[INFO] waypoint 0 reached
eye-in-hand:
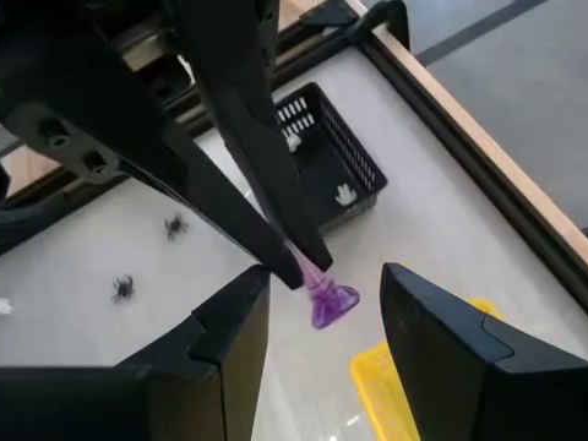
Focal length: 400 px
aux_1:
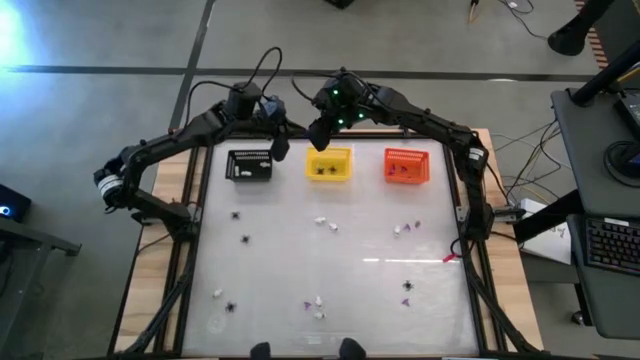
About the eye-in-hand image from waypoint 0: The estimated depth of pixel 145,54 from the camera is 0.113 meters.
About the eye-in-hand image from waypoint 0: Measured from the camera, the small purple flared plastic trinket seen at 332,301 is 0.097 meters away.
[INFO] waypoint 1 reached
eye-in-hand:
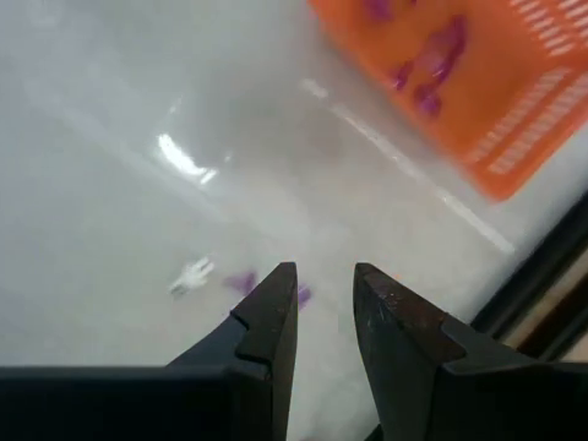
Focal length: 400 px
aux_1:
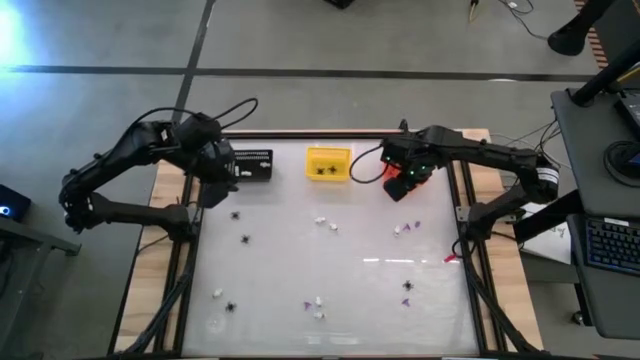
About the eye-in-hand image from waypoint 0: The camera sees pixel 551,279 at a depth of 0.326 meters.
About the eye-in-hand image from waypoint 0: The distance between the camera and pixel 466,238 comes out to 0.363 meters.
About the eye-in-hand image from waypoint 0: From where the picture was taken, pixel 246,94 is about 0.098 meters away.
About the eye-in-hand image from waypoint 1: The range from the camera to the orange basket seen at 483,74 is 0.254 meters.
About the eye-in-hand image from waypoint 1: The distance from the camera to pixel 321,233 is 0.277 meters.
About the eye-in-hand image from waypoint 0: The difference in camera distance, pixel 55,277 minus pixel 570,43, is -0.856 meters.
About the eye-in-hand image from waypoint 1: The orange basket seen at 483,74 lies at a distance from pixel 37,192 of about 0.295 meters.
